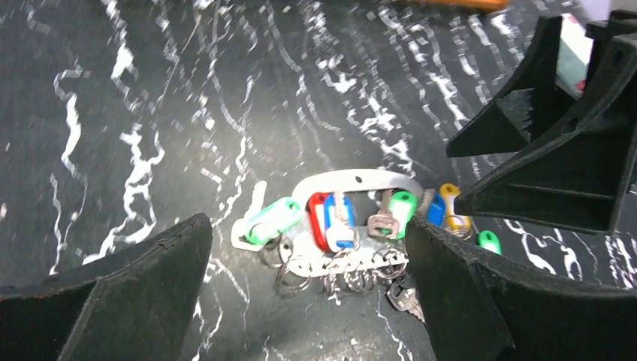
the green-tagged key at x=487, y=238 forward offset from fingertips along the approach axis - 71mm
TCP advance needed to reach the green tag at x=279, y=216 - 55mm
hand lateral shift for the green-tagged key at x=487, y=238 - 166mm right
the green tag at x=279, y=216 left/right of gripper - left
